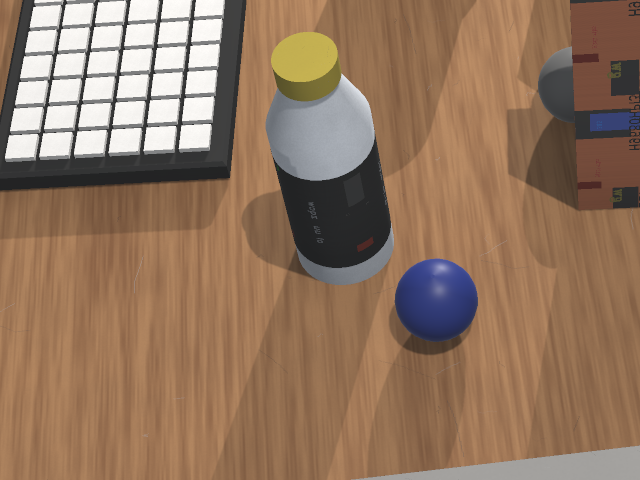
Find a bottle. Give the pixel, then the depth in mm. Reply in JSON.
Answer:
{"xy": [327, 163], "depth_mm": 813}

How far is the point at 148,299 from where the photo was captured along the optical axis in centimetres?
90.2

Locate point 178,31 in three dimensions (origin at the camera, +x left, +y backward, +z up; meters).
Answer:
(0.079, -0.987, 0.116)

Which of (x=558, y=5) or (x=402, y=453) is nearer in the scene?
(x=402, y=453)

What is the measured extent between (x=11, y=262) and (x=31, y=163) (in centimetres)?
5.7

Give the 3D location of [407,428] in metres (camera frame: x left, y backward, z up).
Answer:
(-0.041, -0.836, -0.089)

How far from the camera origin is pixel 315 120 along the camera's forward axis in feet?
2.625

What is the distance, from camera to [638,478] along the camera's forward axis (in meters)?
0.426

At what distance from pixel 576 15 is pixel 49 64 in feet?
1.091

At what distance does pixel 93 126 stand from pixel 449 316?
23.9 cm

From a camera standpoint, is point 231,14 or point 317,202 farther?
point 231,14

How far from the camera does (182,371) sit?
873 millimetres

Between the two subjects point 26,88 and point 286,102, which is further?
point 26,88

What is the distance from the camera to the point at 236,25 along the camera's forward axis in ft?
3.241

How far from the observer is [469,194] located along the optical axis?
913mm

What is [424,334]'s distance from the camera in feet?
2.764

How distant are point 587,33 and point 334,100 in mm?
117

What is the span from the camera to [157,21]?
0.998 metres
